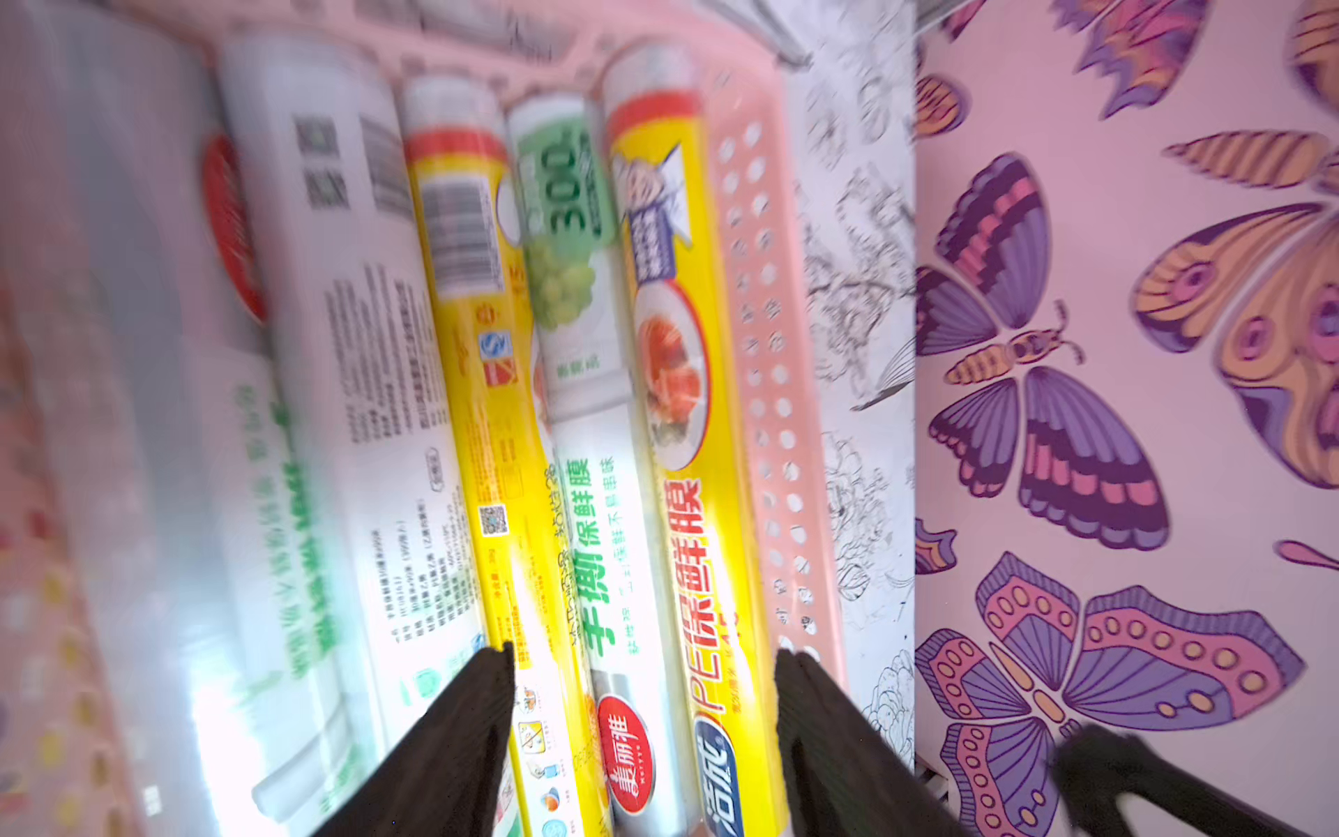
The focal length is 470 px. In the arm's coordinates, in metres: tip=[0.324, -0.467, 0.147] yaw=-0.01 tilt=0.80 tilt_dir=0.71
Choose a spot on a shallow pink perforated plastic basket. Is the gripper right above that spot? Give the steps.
Shallow pink perforated plastic basket: at (397, 47)
Where the gripper would land: (493, 568)
Error right in the image ≈ -0.034 m
Error up in the image ≈ 0.154 m
Image right, in the arm's axes = (cos(yaw), sin(yaw)) = (cos(-0.01), sin(-0.01)) = (1.000, -0.010)
Image up, in the arm's axes = (-sin(yaw), cos(yaw)) = (0.010, 1.000)
Move = error right × image right + error up × image up = -0.034 × (1.000, -0.010) + 0.154 × (0.010, 1.000) = (-0.032, 0.154) m
Target = tip + move = (0.324, -0.467) + (-0.032, 0.154) = (0.292, -0.313) m
Length of the move = √((-0.032)² + 0.154²) = 0.157 m
Lined up (within 0.02 m)? 0.157 ≥ 0.02, so no
